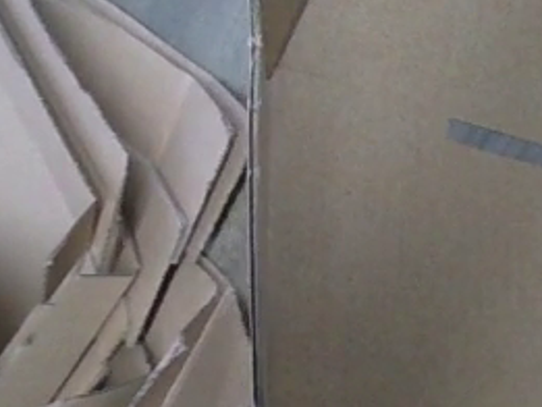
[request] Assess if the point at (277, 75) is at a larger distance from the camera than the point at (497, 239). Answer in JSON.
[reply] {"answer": false}
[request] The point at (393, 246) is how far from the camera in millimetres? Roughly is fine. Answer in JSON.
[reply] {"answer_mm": 145}
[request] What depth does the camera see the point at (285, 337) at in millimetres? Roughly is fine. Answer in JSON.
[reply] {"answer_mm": 132}
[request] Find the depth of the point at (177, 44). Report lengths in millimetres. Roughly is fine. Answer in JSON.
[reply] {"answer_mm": 360}
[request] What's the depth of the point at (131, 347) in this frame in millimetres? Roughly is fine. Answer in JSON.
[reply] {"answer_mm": 317}
